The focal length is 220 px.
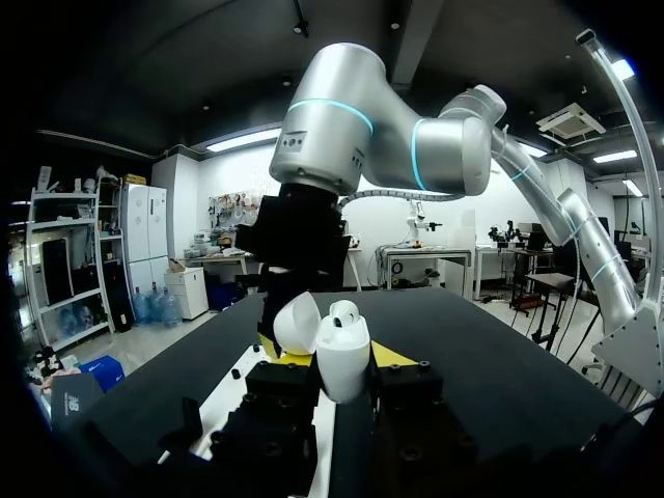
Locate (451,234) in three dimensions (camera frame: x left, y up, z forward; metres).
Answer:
(-1.560, 0.394, 3.003)

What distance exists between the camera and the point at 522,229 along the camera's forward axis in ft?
9.507

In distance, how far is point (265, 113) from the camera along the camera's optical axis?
2.602m

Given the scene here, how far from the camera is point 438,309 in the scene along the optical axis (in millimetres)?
509

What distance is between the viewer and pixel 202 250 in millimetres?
2749

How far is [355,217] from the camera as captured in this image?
3061 mm

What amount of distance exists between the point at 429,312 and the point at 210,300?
2984 mm

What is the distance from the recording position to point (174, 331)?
1.805 metres

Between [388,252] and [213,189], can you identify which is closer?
[388,252]

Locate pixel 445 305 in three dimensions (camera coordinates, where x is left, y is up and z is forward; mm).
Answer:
(-262, -118, 536)

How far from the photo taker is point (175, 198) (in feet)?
8.538

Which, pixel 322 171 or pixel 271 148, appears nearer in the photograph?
pixel 322 171

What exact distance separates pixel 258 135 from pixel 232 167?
906mm

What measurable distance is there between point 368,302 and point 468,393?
41.3 centimetres

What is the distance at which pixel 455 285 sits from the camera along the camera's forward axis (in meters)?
2.805

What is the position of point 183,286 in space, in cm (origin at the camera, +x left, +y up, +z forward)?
(194.1, -30.2, 204.6)

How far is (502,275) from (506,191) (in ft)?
4.757

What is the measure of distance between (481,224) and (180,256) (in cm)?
481.9

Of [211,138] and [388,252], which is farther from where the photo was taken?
[211,138]

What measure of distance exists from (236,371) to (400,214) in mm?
3038

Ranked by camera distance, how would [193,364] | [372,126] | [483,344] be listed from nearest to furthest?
[372,126] → [193,364] → [483,344]

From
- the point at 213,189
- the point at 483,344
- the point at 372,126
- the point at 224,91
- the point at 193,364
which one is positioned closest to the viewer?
the point at 372,126

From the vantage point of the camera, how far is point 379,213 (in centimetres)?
303.9
